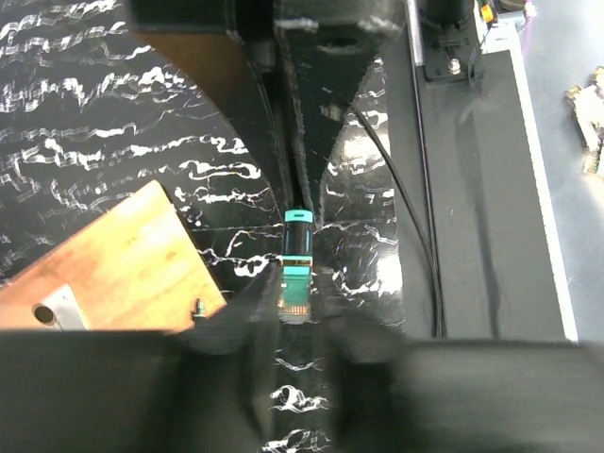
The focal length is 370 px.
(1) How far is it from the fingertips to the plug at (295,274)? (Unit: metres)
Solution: 0.012 metres.
